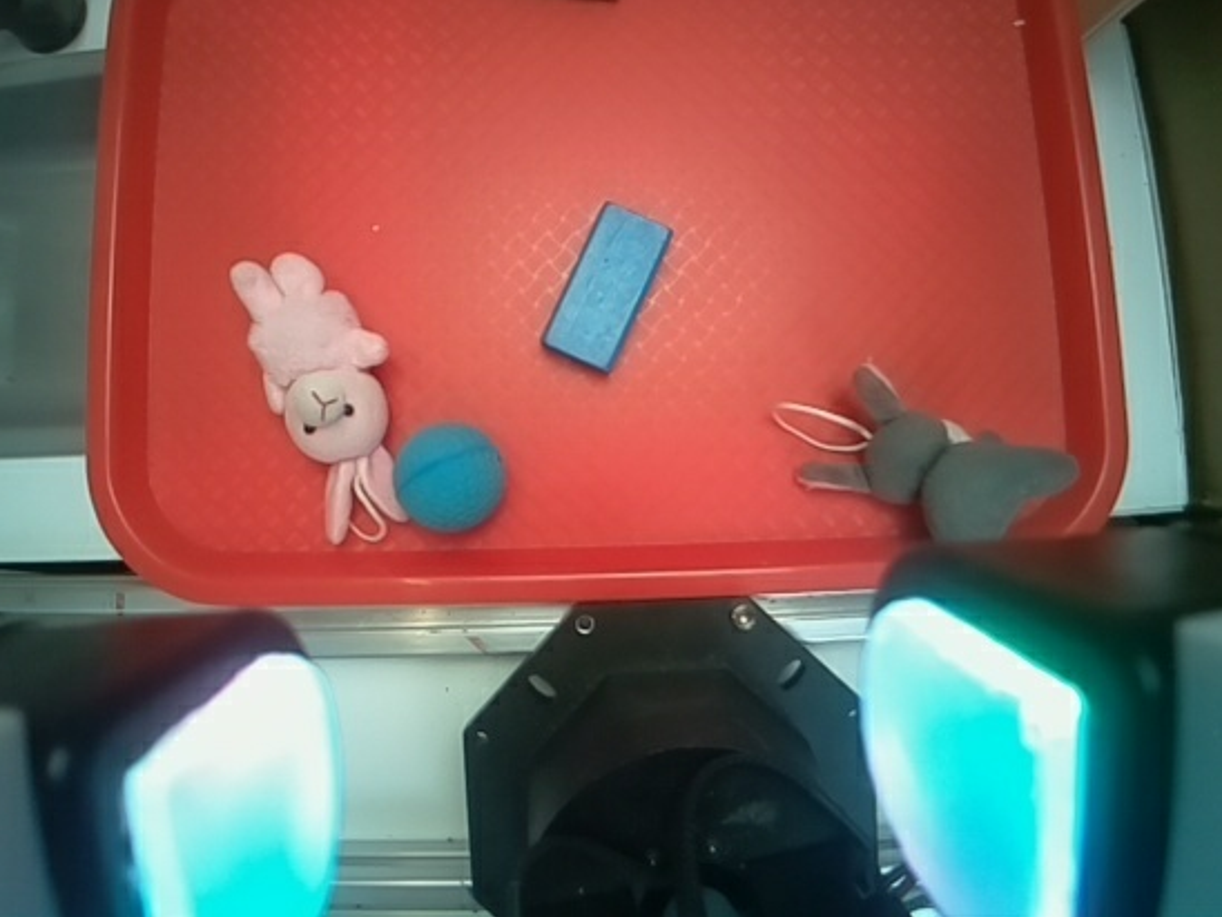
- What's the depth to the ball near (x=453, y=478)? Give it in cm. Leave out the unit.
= 25.0
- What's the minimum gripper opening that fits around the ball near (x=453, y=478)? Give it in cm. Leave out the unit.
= 3.7
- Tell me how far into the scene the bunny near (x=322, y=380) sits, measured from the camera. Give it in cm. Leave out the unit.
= 25.8
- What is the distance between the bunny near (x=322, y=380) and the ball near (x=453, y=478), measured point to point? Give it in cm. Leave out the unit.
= 6.0
